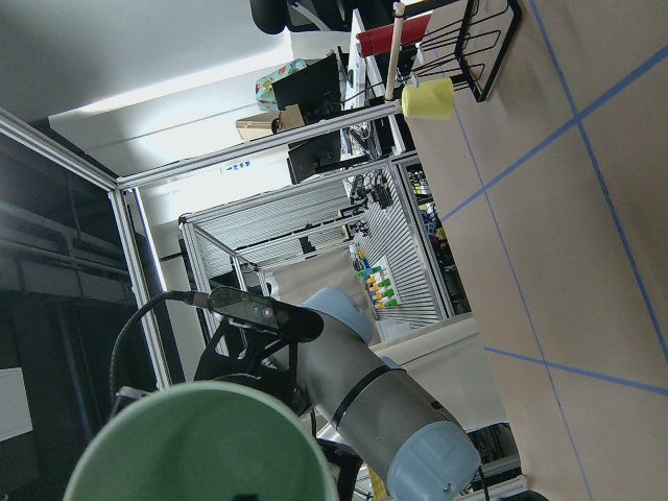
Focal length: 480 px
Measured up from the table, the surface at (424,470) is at 15.2 inches.
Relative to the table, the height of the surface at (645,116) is 0.0 inches.
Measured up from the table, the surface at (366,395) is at 16.1 inches.
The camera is 16.5 inches above the table.
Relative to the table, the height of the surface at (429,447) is 14.8 inches.
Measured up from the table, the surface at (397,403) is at 15.2 inches.
